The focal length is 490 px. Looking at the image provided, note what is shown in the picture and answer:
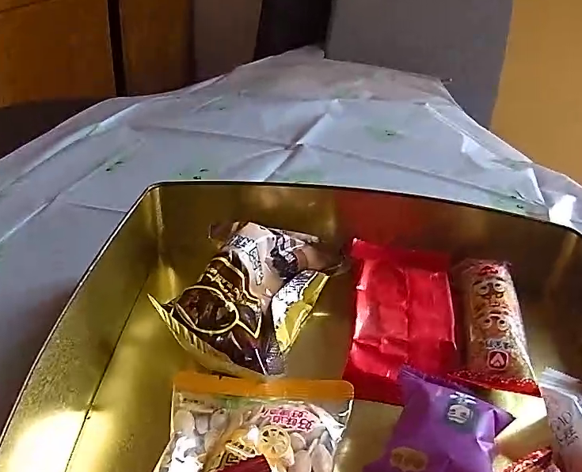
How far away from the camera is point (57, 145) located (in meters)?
0.500

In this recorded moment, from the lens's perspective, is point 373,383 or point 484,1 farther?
point 484,1

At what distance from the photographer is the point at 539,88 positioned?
882mm

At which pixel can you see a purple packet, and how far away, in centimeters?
[437, 449], 15.9 centimeters

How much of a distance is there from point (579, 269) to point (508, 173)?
21.8 cm

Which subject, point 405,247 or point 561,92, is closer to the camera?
point 405,247

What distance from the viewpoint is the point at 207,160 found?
1.458ft

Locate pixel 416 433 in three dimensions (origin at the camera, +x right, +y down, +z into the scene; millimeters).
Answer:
(48, 71, 166)

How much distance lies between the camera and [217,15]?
1383 millimetres

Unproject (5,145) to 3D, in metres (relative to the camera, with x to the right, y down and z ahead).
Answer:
(-0.356, -0.142, 0.549)

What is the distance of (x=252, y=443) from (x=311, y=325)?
0.310ft

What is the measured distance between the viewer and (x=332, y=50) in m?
1.029

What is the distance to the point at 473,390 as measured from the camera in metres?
0.193

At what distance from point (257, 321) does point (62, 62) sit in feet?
3.218

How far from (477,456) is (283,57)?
90.3 cm

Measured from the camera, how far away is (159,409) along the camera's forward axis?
0.204 meters

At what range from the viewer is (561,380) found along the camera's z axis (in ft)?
0.636

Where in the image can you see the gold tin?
(49,402)

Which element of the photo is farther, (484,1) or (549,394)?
(484,1)
